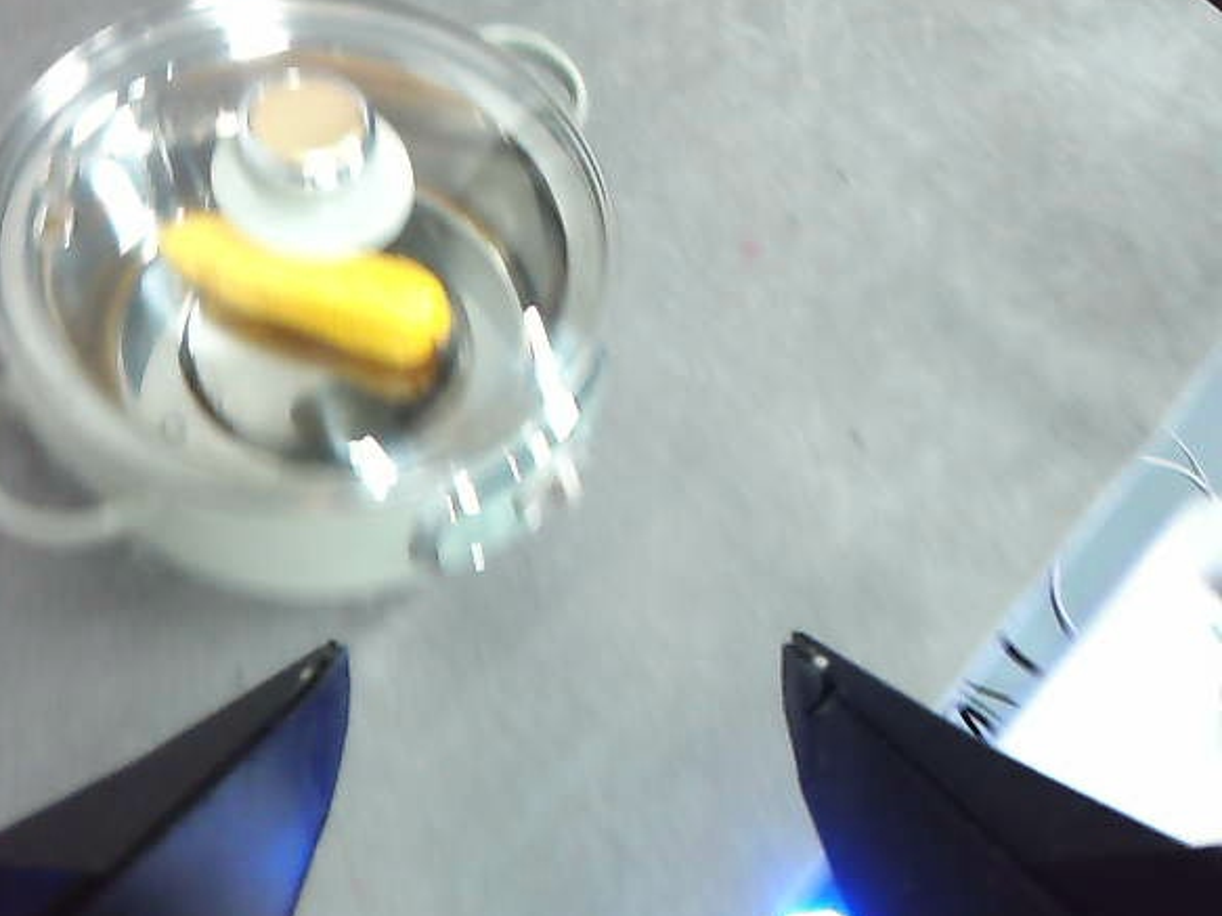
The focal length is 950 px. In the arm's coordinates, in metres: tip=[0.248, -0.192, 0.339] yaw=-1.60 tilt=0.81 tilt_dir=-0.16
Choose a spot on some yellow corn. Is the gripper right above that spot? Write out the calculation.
Yellow corn: at (317, 300)
Going straight down, the gripper lands at: (472, 848)
Offset right in the picture ≈ -0.080 m
Offset up in the picture ≈ 0.221 m
Picture right, in the arm's axes = (cos(yaw), sin(yaw)) = (cos(-1.60), sin(-1.60)) = (-0.029, -1.000)
Picture up, in the arm's axes = (-sin(yaw), cos(yaw)) = (1.000, -0.029)
Move = offset right * picture right + offset up * picture up = -0.080 * (-0.029, -1.000) + 0.221 * (1.000, -0.029) = (0.223, 0.074) m
Target = tip + move = (0.248, -0.192) + (0.223, 0.074) = (0.471, -0.118) m
Distance to move = sqrt(0.223^2 + 0.074^2) = 0.235 m
Lined up (within 0.02 m)? 0.235 >= 0.02, so no
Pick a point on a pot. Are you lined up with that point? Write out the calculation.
Pot: at (281, 541)
Going straight down, the gripper lands at: (472, 848)
Offset right in the picture ≈ -0.081 m
Offset up in the picture ≈ 0.102 m
Picture right, in the arm's axes = (cos(yaw), sin(yaw)) = (cos(-1.60), sin(-1.60)) = (-0.029, -1.000)
Picture up, in the arm's axes = (-sin(yaw), cos(yaw)) = (1.000, -0.029)
Move = offset right * picture right + offset up * picture up = -0.081 * (-0.029, -1.000) + 0.102 * (1.000, -0.029) = (0.104, 0.078) m
Target = tip + move = (0.248, -0.192) + (0.104, 0.078) = (0.352, -0.114) m
Distance to move = sqrt(0.104^2 + 0.078^2) = 0.130 m
Lined up (within 0.02 m)? 0.130 >= 0.02, so no
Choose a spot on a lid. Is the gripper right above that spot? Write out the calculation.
Lid: at (302, 149)
Going straight down, the gripper lands at: (472, 848)
Offset right in the picture ≈ -0.072 m
Offset up in the picture ≈ 0.203 m
Picture right, in the arm's axes = (cos(yaw), sin(yaw)) = (cos(-1.60), sin(-1.60)) = (-0.029, -1.000)
Picture up, in the arm's axes = (-sin(yaw), cos(yaw)) = (1.000, -0.029)
Move = offset right * picture right + offset up * picture up = -0.072 * (-0.029, -1.000) + 0.203 * (1.000, -0.029) = (0.205, 0.066) m
Target = tip + move = (0.248, -0.192) + (0.205, 0.066) = (0.453, -0.126) m
Distance to move = sqrt(0.205^2 + 0.066^2) = 0.215 m
Lined up (within 0.02 m)? 0.215 >= 0.02, so no
